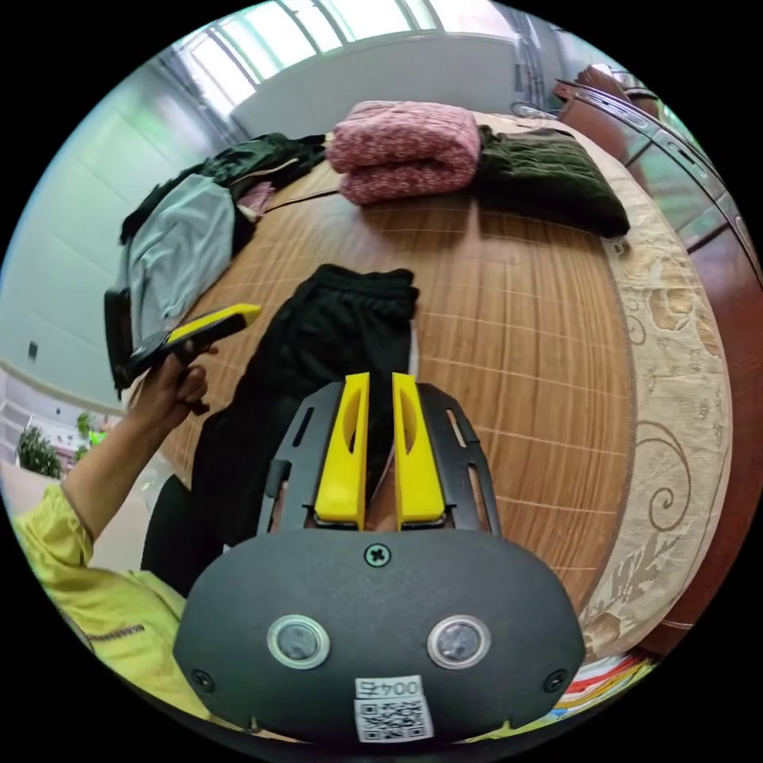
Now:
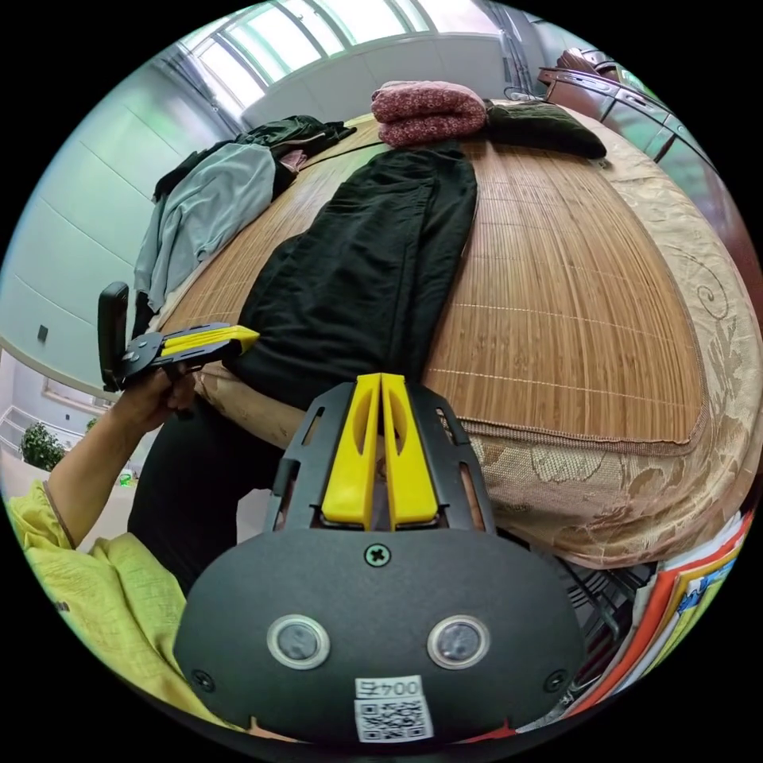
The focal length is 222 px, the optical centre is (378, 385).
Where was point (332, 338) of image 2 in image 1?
hidden
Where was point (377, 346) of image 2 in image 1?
hidden
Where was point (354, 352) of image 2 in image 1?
hidden
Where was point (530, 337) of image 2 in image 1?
hidden
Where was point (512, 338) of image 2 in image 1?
hidden
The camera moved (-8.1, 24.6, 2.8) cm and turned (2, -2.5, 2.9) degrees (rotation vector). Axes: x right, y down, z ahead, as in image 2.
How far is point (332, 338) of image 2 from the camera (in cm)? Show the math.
Match in image 1: hidden, so can't triangulate
Depth by eye ≈ 21.9 cm
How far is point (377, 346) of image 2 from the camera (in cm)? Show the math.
Match in image 1: hidden, so can't triangulate
Depth by eye ≈ 19.7 cm
